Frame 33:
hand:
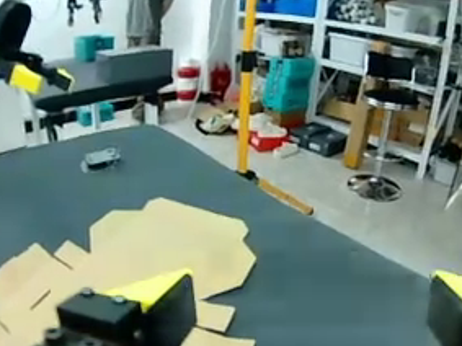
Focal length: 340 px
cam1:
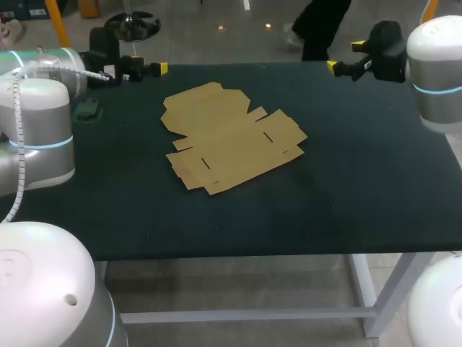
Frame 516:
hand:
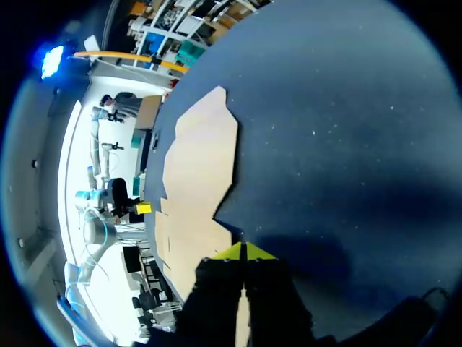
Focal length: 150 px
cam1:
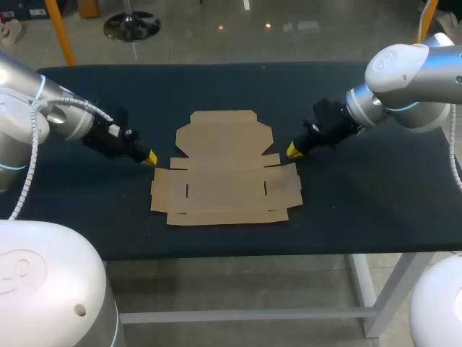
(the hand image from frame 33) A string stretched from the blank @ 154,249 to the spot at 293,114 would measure 2646 mm.
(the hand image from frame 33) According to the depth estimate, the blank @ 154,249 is 498 mm from the camera.
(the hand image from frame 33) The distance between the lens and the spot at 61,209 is 578 mm.
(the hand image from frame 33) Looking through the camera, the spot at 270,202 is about 622 mm away.
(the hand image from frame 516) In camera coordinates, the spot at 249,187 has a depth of 133 mm.
